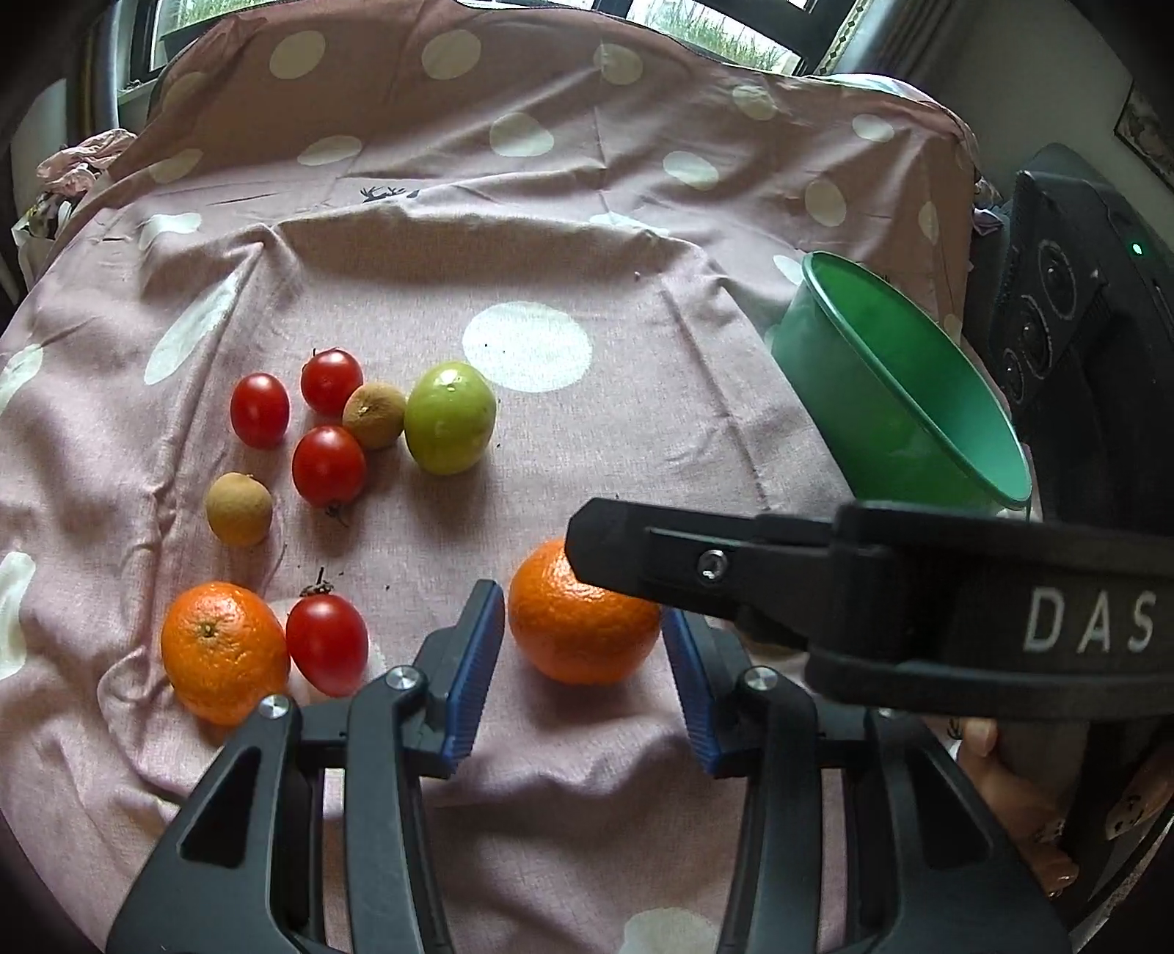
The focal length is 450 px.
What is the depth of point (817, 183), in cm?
43.5
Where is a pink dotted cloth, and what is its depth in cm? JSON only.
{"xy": [587, 277], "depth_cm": 25.3}
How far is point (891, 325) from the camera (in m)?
0.279
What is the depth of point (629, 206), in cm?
35.4
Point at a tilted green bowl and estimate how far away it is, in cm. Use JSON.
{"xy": [903, 396], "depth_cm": 15.1}
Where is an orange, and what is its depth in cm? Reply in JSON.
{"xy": [583, 632], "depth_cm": 10.9}
